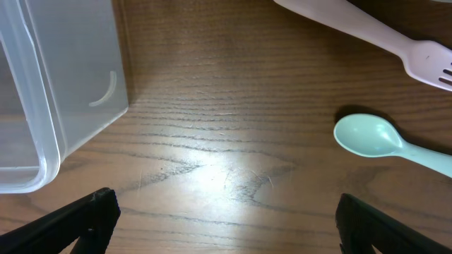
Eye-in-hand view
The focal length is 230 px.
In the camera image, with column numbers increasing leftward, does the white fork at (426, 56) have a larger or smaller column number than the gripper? smaller
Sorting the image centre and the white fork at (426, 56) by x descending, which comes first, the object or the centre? the object
